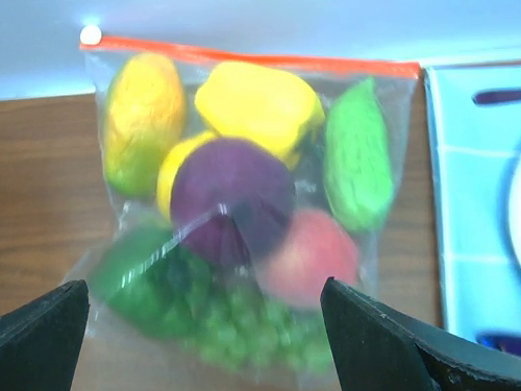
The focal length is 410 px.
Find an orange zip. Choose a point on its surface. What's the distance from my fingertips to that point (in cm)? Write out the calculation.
Where the fingertips would meet: at (203, 289), depth ≈ 14.9 cm
Orange zip: at (181, 51), depth ≈ 32.2 cm
Ahead = object depth - fingertip depth = 32.2 - 14.9 = 17.3 cm
Right of the fingertips ≈ -1.9 cm
Down from the fingertips ≈ -16.7 cm
Total distance = sqrt(ahead^2 + right^2 + down^2) = sqrt(17.3^2 + (-1.9)^2 + (-16.7)^2) = 24.1 cm
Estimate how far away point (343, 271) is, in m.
0.26
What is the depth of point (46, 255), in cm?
36.0
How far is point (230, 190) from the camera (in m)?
0.22
